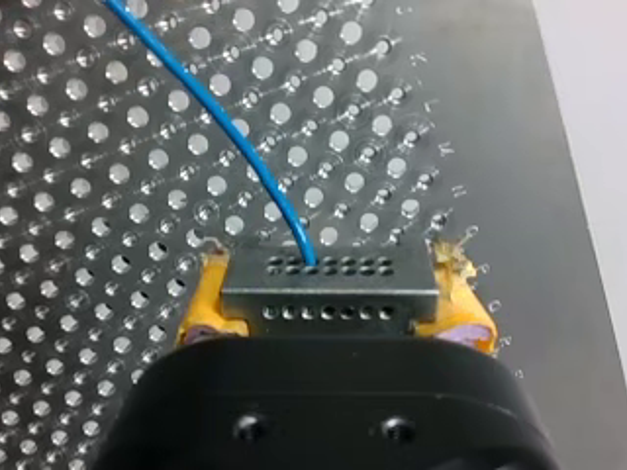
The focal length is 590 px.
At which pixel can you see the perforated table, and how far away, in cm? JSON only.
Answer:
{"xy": [32, 196], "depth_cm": 28.1}

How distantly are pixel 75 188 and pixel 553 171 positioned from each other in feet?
0.716

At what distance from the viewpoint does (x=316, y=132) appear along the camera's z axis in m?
0.261

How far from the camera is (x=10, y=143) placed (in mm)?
274

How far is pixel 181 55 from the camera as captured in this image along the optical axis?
0.255m

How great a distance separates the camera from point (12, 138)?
0.273 m

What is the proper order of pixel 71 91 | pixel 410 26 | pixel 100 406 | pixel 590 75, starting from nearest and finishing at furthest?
pixel 410 26 → pixel 71 91 → pixel 590 75 → pixel 100 406

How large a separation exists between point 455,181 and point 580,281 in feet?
0.255

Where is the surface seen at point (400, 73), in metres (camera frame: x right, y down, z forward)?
(0.037, -0.069, 0.250)

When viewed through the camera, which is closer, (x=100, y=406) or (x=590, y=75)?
(x=590, y=75)

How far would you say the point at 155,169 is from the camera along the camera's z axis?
0.272 m

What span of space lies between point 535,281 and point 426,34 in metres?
0.124

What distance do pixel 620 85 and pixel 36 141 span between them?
282 mm

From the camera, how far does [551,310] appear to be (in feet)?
0.916

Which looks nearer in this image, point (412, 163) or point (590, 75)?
point (412, 163)

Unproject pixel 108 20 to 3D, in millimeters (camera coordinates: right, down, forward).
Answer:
(-86, -91, 252)

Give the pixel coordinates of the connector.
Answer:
(328,312)

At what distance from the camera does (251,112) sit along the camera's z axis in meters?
0.260

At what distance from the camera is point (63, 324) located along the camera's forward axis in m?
0.304
